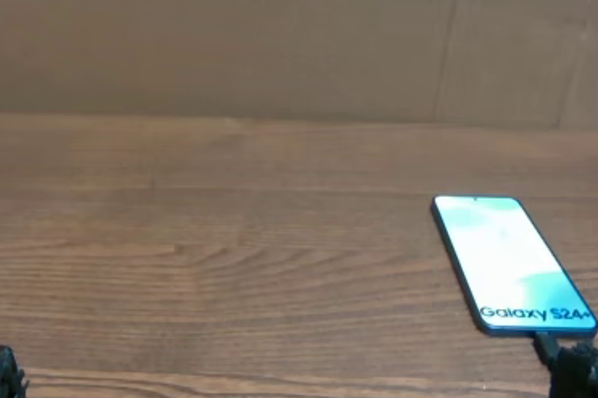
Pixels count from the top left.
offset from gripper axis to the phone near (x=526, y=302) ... right 6.4 in and down 5.7 in
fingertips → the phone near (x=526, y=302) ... 11.9 in
